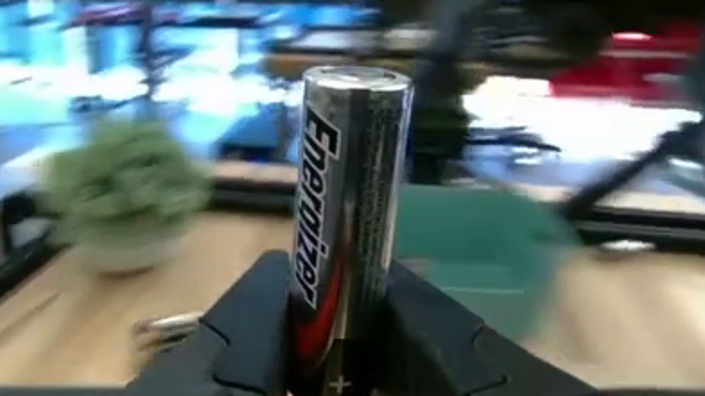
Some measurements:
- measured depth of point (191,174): 509 millimetres.
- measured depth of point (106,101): 3806 millimetres.
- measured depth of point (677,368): 459 millimetres.
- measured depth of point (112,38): 3687 millimetres.
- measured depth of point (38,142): 3545 millimetres.
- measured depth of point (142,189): 466 millimetres.
